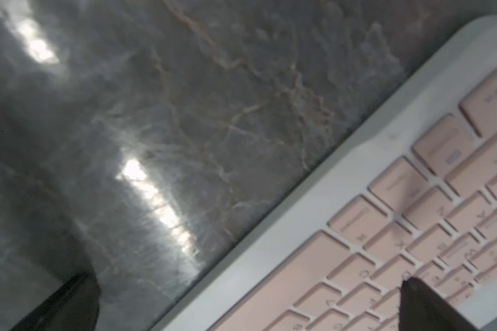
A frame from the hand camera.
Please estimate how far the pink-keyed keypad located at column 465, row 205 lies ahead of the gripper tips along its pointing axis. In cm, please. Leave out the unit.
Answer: 2.0
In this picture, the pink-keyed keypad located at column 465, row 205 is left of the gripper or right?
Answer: right
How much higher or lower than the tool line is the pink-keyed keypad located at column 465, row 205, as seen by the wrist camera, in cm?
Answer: 1.6 up
